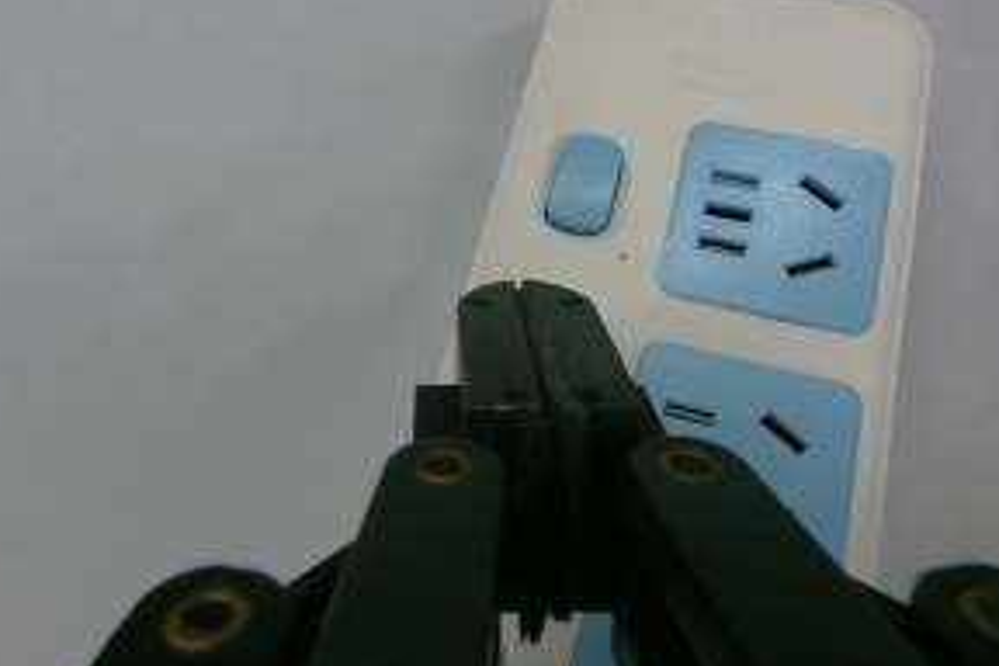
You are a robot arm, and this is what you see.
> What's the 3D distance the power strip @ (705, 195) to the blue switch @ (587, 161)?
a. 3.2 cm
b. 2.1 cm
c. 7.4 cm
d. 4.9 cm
b
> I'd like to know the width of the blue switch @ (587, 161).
1.2 cm.
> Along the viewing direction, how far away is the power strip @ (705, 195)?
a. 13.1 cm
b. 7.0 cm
a
